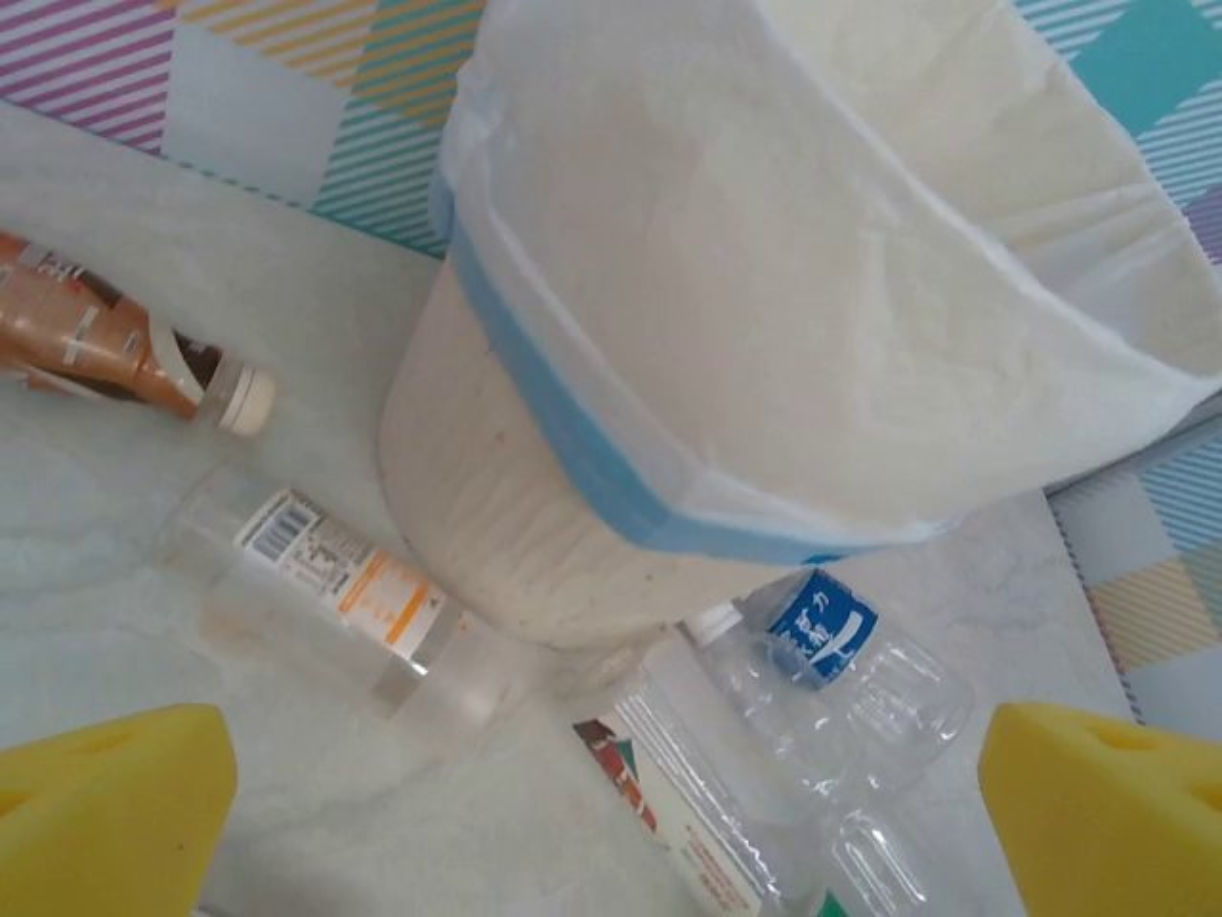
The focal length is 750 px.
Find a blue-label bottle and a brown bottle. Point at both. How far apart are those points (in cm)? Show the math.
Blue-label bottle: pixel (823, 640), depth ≈ 43.9 cm
Brown bottle: pixel (98, 342), depth ≈ 30.9 cm
Difference across the image ≈ 37.4 cm
Depth difference = 43.9 − 30.9 = 13.0 cm
Straight-line distance = √(difference across the image² + depth difference²) = √(37.4² + 13.0²) = 39.6 cm
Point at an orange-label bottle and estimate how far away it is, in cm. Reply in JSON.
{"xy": [333, 593], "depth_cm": 29.8}
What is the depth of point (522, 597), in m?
0.353
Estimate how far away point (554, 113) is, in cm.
20.5
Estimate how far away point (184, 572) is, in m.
0.321
